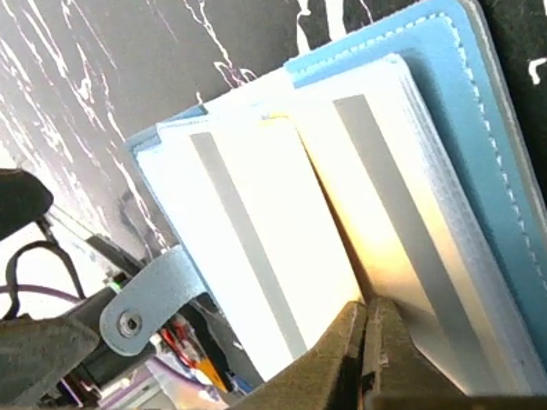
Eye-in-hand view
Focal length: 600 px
Operator: the depth at the surface at x=305, y=280 in inches?
Robot: 6.6 in
Operator: For this image, determine the depth of the surface at x=348, y=287. [inches]
Robot: 5.8 in
Operator: Is the surface at x=361, y=93 set back farther from the camera than the surface at x=303, y=347? Return a boolean.
Robot: false
Operator: Please tell me the depth of the surface at x=82, y=394 as seen from the camera. [inches]
Robot: 16.3 in
Operator: Which one is closer to the lens, the surface at x=420, y=54 or the surface at x=64, y=111, in this image?
Robot: the surface at x=420, y=54
